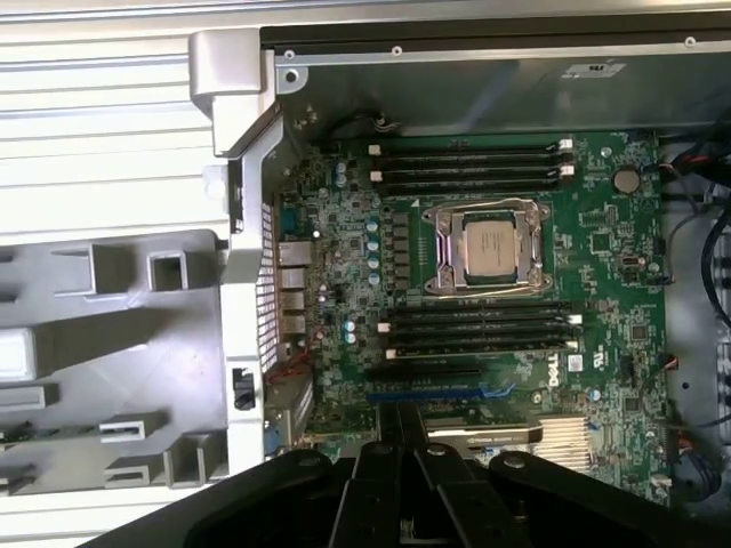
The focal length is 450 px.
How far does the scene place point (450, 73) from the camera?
23.3 centimetres

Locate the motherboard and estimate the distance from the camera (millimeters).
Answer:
[617, 263], 355 millimeters

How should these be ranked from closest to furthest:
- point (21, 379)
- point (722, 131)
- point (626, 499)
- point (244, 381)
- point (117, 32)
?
1. point (626, 499)
2. point (244, 381)
3. point (21, 379)
4. point (722, 131)
5. point (117, 32)

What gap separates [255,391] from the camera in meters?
0.210

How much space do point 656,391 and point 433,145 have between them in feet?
0.867

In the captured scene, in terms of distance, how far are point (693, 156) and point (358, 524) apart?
1.300 feet

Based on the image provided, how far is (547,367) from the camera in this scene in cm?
35.8

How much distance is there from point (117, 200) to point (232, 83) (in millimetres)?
228

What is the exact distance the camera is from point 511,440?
28.9cm

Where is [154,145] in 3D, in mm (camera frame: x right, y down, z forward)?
(-178, -114, 379)

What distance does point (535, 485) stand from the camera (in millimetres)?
92

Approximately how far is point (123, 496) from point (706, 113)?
1.795ft

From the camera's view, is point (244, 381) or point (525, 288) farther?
point (525, 288)

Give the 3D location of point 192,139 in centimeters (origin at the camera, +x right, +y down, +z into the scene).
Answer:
(-14.6, -11.8, 37.8)

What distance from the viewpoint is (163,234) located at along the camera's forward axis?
0.372 m

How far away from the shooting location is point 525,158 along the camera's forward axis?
1.165 feet

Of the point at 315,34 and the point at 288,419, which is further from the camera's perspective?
the point at 288,419

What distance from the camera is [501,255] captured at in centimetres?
35.0
